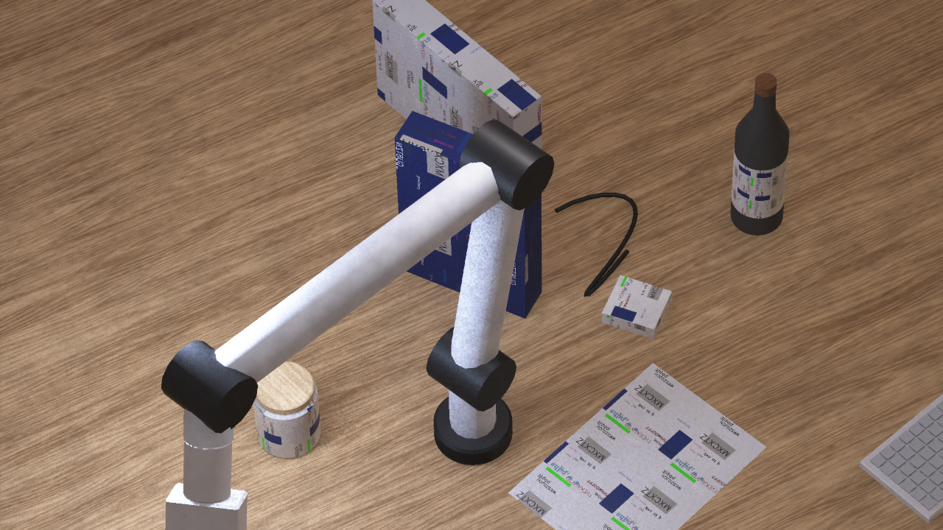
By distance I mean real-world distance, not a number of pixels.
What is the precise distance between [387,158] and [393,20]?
0.227 metres

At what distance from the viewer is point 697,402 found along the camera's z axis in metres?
5.295

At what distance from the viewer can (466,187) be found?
4.842 meters

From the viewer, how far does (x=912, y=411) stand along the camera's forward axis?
528.0 cm

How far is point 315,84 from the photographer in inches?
222.53

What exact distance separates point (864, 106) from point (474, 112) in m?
0.606

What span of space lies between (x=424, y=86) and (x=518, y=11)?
0.986ft

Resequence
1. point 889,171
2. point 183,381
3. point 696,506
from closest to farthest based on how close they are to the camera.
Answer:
point 183,381 < point 696,506 < point 889,171

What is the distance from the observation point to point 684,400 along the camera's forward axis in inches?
208.57

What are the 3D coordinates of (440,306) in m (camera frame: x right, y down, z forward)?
(-0.044, 0.059, 5.402)

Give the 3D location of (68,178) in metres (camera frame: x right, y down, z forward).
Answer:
(-0.588, -0.126, 5.553)

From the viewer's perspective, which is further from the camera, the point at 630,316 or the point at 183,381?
the point at 630,316

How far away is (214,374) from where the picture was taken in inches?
187.53

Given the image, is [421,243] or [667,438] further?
[667,438]

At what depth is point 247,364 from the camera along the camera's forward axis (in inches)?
188.19

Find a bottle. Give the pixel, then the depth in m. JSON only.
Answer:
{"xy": [760, 163], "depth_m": 5.337}

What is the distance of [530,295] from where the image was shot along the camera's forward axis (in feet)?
17.599

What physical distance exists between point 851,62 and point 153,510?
4.163ft
